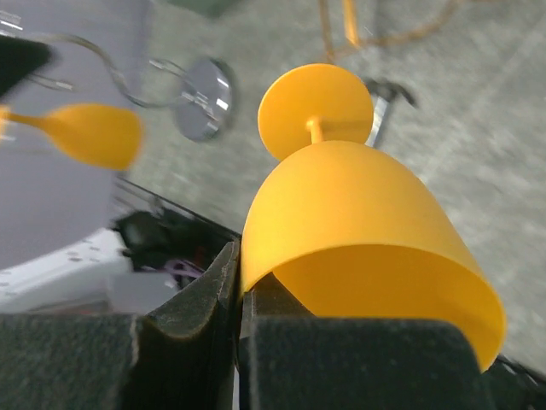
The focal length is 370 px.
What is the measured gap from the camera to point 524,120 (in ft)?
1.204

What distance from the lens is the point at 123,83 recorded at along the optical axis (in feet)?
2.567

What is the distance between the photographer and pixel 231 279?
10.1 centimetres

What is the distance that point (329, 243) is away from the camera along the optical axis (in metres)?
0.093

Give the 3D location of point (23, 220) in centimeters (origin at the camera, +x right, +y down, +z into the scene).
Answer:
(-49.7, 3.1, 71.2)

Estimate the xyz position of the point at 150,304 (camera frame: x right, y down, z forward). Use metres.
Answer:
(-0.251, 0.203, 0.746)

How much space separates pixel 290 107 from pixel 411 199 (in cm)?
13.8

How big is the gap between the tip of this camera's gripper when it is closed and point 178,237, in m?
0.500

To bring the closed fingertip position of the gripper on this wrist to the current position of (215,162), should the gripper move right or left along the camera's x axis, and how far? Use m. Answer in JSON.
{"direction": "left", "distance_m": 0.089}

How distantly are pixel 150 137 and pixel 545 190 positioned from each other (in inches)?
26.12

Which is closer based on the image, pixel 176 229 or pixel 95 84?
pixel 176 229

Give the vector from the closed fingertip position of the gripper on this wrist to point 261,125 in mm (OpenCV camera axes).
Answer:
(4, -69, 91)

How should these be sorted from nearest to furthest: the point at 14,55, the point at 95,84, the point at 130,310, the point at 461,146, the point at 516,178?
the point at 14,55, the point at 516,178, the point at 461,146, the point at 95,84, the point at 130,310

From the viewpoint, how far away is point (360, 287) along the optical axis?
0.148 meters

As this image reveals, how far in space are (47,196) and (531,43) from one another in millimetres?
813

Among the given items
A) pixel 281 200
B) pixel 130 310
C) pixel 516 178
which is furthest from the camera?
pixel 130 310

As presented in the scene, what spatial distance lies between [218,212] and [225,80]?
0.715 feet

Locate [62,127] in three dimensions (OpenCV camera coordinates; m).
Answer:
(-0.242, -0.089, 0.414)

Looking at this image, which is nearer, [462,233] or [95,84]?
[462,233]

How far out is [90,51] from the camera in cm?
71.7

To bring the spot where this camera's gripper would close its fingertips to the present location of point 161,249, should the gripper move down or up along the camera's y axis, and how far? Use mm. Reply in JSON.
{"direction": "down", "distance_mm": 52}

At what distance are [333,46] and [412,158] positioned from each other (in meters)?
0.187

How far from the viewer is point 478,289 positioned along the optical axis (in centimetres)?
11.9

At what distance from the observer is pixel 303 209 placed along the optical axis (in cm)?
10.9

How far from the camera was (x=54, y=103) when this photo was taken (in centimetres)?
69.5

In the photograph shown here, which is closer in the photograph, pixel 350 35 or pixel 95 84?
pixel 350 35

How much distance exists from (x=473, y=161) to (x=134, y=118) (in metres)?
0.408
